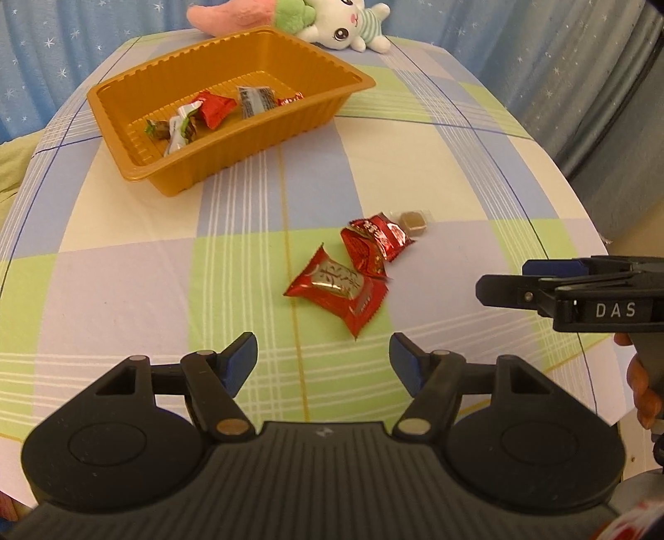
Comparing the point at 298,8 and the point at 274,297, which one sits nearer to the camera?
the point at 274,297

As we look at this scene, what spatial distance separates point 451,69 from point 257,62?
0.427m

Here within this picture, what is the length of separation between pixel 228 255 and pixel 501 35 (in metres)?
1.036

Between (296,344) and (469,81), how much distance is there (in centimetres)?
63.0

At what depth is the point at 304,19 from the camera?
41.6cm

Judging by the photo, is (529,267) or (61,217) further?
(61,217)

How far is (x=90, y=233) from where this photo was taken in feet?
0.750

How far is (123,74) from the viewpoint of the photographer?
261 mm

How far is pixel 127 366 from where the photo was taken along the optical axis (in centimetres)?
7.9

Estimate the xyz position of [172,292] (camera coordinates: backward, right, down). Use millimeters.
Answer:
(-217, -116, 22)

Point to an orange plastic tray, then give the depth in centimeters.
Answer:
[257,141], 28.0 centimeters

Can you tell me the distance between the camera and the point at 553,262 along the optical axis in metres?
0.194

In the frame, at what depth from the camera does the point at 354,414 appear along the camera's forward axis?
0.631 feet

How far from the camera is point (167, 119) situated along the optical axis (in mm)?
316

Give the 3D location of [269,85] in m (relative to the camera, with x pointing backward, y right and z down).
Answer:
(-0.371, -0.075, -0.245)

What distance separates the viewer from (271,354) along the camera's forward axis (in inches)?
8.12

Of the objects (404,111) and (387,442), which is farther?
(404,111)

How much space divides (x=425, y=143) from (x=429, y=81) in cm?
21.8
